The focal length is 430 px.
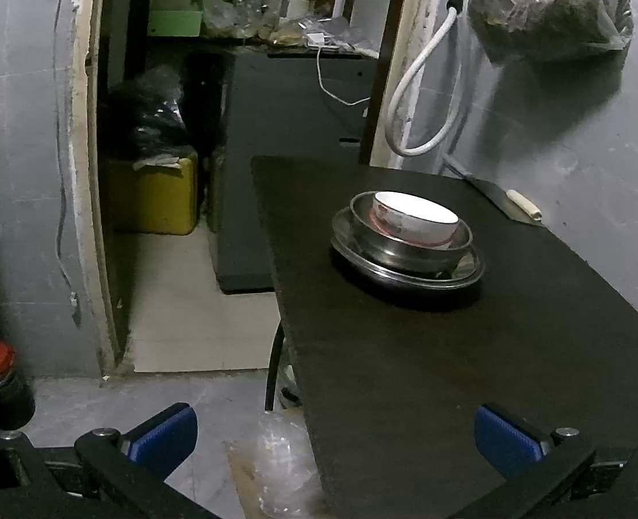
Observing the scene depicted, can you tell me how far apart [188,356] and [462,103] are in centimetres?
109.2

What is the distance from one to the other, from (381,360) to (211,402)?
0.987 m

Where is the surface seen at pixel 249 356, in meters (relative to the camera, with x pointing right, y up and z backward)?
(-0.228, -0.314, -1.378)

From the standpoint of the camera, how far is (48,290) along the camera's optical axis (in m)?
0.992

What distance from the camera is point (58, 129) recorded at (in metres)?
0.809

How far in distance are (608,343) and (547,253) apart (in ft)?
0.694

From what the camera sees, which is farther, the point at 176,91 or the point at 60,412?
the point at 176,91

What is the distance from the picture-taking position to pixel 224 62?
56.23 inches

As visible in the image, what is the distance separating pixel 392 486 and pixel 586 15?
2.078 ft

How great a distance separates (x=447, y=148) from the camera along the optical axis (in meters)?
1.008

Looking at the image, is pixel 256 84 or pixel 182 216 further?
pixel 182 216

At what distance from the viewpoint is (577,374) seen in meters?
0.346

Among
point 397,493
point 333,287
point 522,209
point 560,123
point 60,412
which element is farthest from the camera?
point 60,412

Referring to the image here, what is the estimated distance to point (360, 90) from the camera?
1324mm

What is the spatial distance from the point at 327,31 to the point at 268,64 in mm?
350

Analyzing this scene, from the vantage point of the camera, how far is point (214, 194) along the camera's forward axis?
157.5 centimetres

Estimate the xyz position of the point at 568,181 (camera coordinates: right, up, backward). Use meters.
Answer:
(0.417, 0.140, -0.631)

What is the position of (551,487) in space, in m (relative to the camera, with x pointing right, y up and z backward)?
(0.044, -0.042, -0.065)

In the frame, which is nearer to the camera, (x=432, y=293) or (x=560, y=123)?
(x=432, y=293)

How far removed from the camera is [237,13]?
6.047 feet

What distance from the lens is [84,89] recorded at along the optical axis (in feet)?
2.600

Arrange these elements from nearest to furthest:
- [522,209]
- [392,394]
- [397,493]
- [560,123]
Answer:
[397,493]
[392,394]
[560,123]
[522,209]

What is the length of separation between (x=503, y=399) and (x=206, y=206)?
6.094ft
